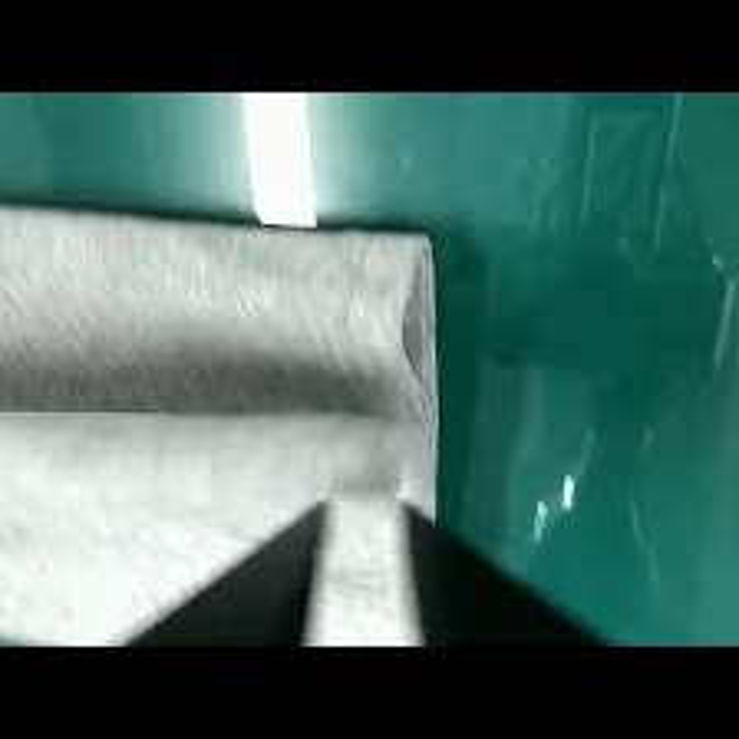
### In the actual world, the point at column 625, row 618 is how far from the point at column 433, row 503? In cm, please.
around 7 cm

### What depth does the camera see the point at column 357, row 354 at? In cm, please.
around 23 cm

### Camera-to-point at column 536, row 562 range? In cm, please.
around 24 cm

### What is the distance between the camera and the point at column 249, row 163? In cm, please.
around 21 cm

